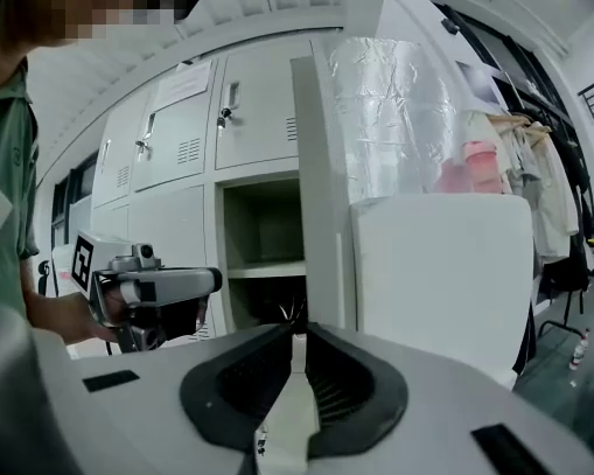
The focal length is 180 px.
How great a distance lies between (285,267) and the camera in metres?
0.400

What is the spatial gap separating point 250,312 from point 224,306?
135 mm

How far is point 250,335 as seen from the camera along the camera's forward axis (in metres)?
0.087

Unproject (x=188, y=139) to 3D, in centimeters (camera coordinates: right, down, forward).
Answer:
(-28.1, -25.3, 38.1)

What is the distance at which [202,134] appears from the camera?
0.377 meters

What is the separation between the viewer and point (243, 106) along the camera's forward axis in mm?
367

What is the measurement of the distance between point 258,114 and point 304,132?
1.100 feet

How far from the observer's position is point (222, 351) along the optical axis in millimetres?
64

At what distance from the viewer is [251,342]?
0.078 m

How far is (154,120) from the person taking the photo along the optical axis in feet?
1.303

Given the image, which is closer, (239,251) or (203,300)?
(203,300)

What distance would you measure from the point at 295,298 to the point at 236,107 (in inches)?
21.95

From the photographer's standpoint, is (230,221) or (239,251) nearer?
(230,221)

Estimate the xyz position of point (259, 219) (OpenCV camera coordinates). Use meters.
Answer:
(-0.161, -0.075, 0.747)

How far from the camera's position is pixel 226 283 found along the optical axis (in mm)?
384

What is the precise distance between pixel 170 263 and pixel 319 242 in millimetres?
421

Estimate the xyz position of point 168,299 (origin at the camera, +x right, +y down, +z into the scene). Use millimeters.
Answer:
(-126, 61, 146)

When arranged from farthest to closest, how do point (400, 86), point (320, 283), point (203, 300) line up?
point (400, 86) → point (203, 300) → point (320, 283)

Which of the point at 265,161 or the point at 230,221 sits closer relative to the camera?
the point at 265,161

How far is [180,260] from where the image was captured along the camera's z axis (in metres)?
0.377

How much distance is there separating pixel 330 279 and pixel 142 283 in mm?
177

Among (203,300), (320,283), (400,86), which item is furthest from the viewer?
(400,86)

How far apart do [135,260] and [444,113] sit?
865mm
